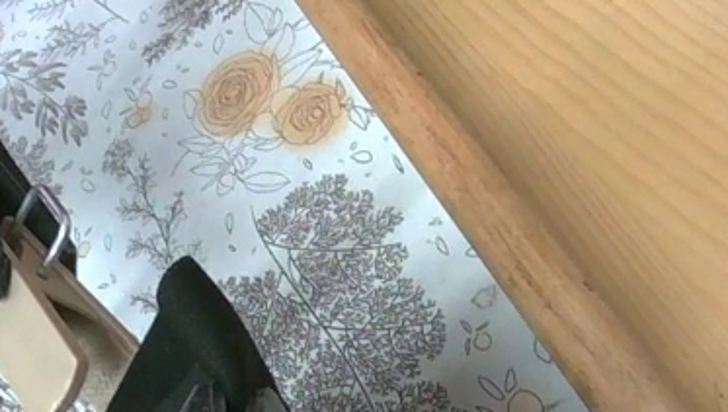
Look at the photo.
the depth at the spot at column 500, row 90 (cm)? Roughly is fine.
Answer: Around 29 cm.
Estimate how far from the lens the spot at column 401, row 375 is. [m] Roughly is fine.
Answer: Roughly 0.26 m.
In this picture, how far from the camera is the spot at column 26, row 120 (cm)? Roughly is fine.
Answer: Its depth is about 41 cm.
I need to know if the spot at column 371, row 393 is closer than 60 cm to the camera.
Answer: Yes
